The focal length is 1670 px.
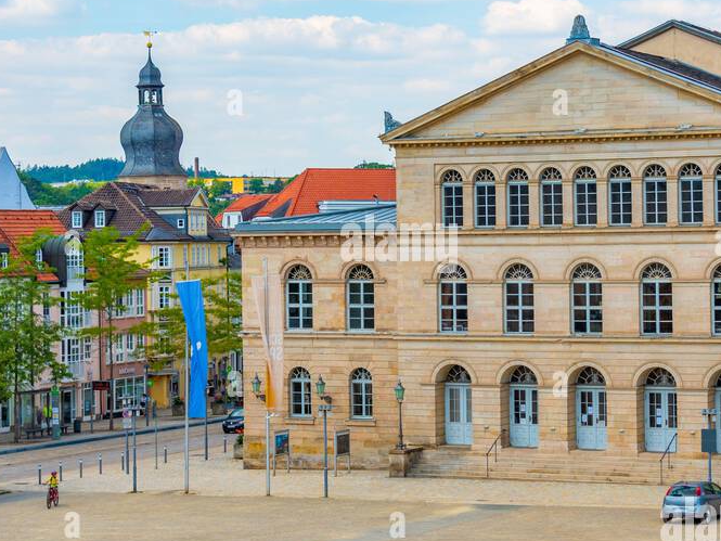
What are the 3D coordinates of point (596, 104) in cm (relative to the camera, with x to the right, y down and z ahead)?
(926, -650, 6540)

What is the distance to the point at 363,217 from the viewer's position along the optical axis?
7149 cm

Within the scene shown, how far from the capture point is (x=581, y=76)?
6562 cm

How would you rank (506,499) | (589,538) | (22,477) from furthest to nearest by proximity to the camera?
(22,477), (506,499), (589,538)

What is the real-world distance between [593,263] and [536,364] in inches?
184

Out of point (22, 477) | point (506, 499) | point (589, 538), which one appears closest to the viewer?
point (589, 538)

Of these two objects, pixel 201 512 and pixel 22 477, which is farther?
pixel 22 477

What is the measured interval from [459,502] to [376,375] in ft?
36.7

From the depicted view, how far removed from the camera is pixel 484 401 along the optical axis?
221 feet

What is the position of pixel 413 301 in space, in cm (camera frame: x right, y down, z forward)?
(219, 129, 6877)

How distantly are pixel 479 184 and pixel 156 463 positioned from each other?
19.7 metres

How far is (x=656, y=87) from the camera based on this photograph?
6411cm

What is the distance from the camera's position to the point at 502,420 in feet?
220

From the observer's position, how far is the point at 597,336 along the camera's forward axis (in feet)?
215

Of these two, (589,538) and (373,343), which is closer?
(589,538)

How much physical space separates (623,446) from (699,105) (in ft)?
44.2

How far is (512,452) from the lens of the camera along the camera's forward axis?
6690cm

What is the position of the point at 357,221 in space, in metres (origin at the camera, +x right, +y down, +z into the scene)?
(-0.13, -2.06, 70.68)

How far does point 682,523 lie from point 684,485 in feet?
4.40

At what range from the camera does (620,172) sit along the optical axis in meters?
65.3

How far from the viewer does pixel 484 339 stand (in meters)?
67.4

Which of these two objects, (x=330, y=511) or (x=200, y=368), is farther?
(x=200, y=368)

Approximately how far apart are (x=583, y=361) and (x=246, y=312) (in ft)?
52.6
